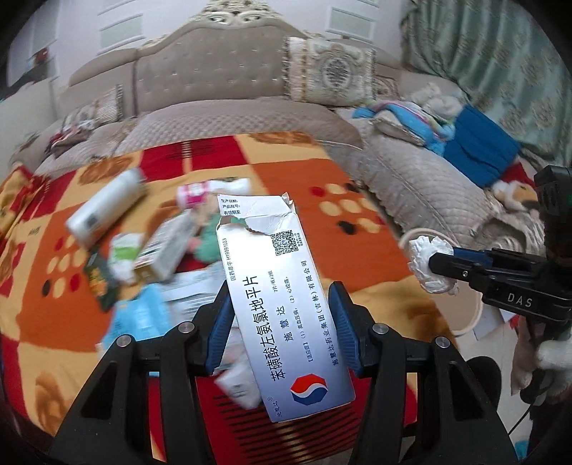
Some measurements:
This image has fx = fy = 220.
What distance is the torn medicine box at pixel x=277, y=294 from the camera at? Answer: 9.8 centimetres
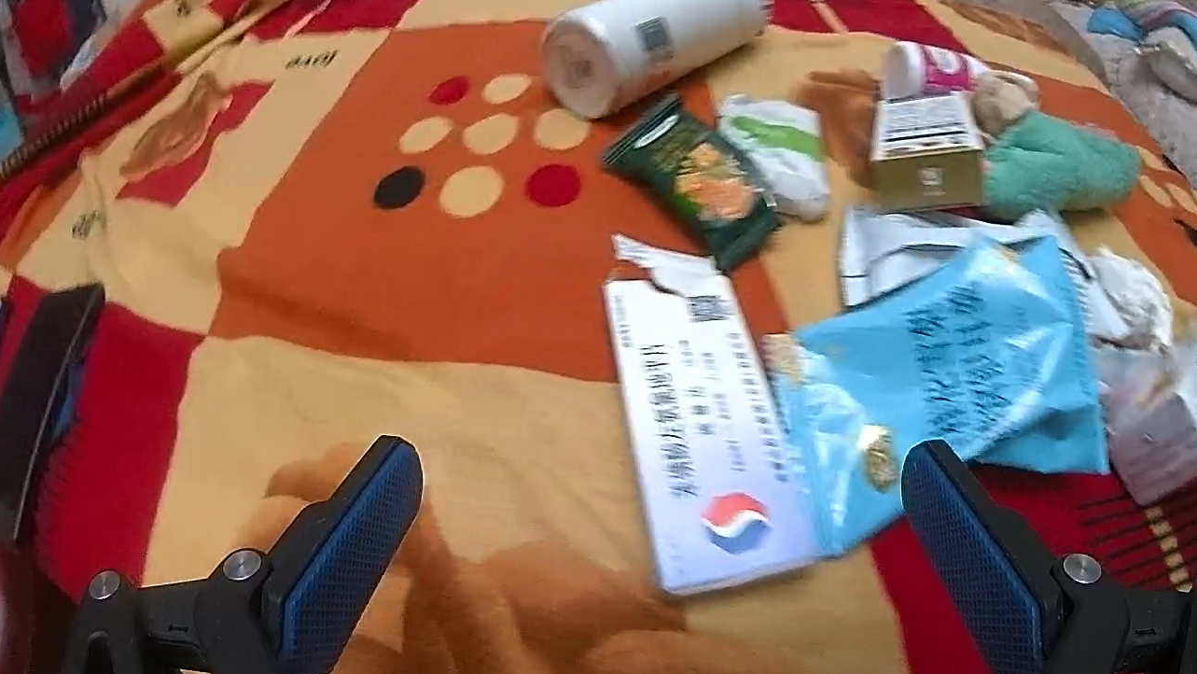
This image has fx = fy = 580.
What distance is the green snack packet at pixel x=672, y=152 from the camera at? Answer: 25.6 centimetres
